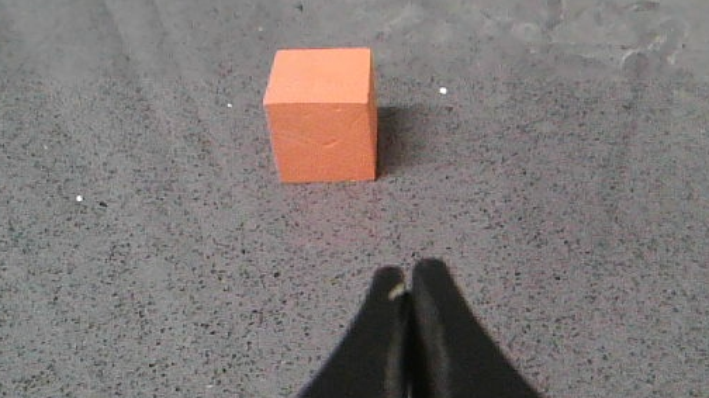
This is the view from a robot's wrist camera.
<question>Report the distance the orange cube lies ahead of the fingertips along the gripper's heading. Give it in mm. Tell me briefly.</question>
<answer>273 mm ahead.</answer>
<question>How far is the orange cube displaced sideways from the gripper fingers? Give it in mm. Answer in a sentence.</question>
<answer>I'd say 55 mm left.</answer>
